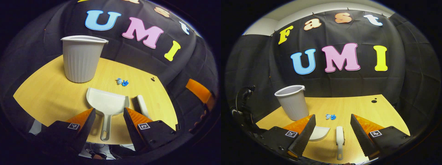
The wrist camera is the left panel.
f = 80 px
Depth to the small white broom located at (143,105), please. 0.305 m
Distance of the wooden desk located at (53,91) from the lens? 0.278 m
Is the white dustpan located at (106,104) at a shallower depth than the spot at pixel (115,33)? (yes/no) Yes
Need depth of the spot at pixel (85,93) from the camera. 0.336 m
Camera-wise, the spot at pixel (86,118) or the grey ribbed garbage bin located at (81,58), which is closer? The spot at pixel (86,118)
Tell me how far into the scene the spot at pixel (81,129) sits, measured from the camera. 0.071 m
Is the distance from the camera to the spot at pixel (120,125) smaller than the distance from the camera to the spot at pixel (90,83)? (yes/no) Yes
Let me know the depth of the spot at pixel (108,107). 0.300 m
